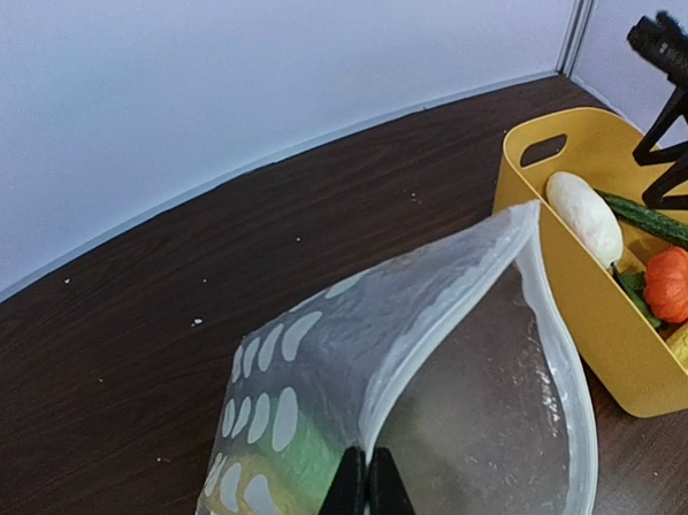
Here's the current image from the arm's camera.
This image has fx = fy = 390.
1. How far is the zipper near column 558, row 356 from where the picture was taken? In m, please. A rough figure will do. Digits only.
0.14
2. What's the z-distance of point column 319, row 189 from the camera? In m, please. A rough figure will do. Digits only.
0.46
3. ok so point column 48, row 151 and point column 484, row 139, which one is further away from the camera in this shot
point column 484, row 139
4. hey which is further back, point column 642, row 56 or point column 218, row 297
point column 218, row 297
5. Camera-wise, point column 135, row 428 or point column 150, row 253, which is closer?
point column 135, row 428
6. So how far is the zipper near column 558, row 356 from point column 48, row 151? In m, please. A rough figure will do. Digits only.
0.51
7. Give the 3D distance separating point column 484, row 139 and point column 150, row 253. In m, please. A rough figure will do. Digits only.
0.46
